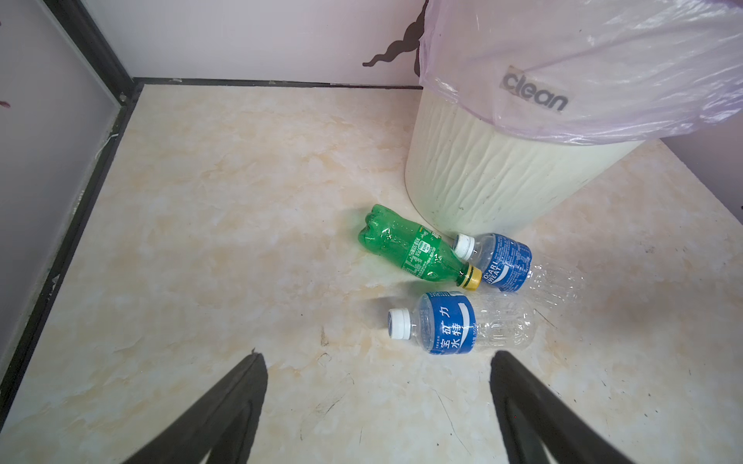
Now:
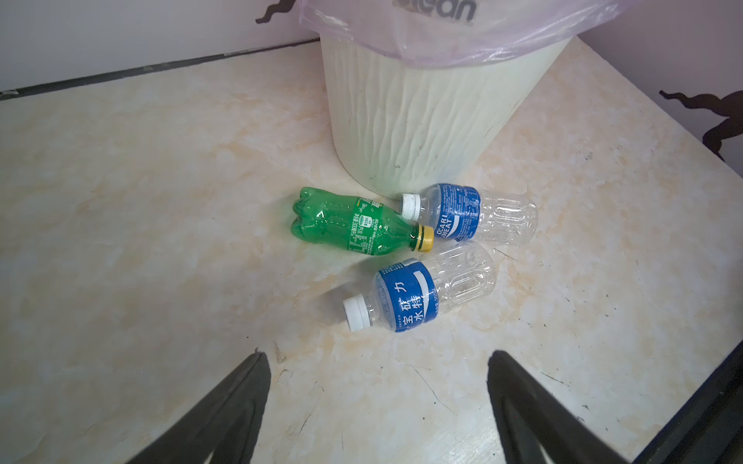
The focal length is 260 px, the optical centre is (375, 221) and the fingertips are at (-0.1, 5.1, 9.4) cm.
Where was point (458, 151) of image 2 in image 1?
[520, 209]
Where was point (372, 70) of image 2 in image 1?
[465, 128]
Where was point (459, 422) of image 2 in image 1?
[471, 462]
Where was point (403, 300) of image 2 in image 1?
[445, 324]
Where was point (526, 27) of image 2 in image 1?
[606, 124]
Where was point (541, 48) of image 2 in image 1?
[617, 142]
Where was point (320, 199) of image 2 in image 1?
[389, 217]
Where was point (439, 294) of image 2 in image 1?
[478, 330]
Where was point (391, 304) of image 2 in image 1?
[433, 324]
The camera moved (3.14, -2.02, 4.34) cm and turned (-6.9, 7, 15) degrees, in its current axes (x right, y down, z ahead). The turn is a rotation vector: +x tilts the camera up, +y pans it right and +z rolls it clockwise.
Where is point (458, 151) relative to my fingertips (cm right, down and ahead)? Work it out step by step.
Match in image 1: (520, 209)
Lens distortion: small
Corrected for the turn = (520, 209) rotated by (6.9, -7, -15) degrees = (472, 147)
Parallax in x = 472 - 458 = 14 px
Pixels from centre = 472 - 375 = 97 px
Depth = (focal length * move right - pixels from centre * move ahead) / parallax = (260 * 3.14 - 97 * 4.34) / 14 = (816.4 - 420.98) / 14 = 395.42 / 14 = 28.2 cm
Right of the camera ~ 8.9 cm
Down from the camera ~ -7.1 cm
From the fingertips = (right, down, depth) - fingertips = (8.9, -7.1, 28.2) - (-0.1, 5.1, 9.4) = (9.0, -12.2, 18.8) cm
Would closing now pinch that exact spot? no
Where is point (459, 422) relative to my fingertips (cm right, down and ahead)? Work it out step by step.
Match in image 1: (471, 462)
Lens distortion: small
Corrected for the turn = (471, 462) rotated by (6.9, -7, -15) degrees = (477, 377)
Parallax in y = 377 - 422 = -45 px
Pixels from centre = 377 - 221 = 156 px
Depth = (focal length * move down - pixels from centre * move ahead) / parallax = (260 * (-2.02) - 156 * 4.34) / (-45) = (-525.2 - 677.04) / (-45) = -1202.24 / (-45) = 26.7 cm
Right of the camera ~ 8.6 cm
Down from the camera ~ 19.4 cm
From the fingertips = (right, down, depth) - fingertips = (8.6, 19.4, 26.7) - (-0.1, 5.1, 9.4) = (8.7, 14.3, 17.3) cm
Would closing now pinch that exact spot? no
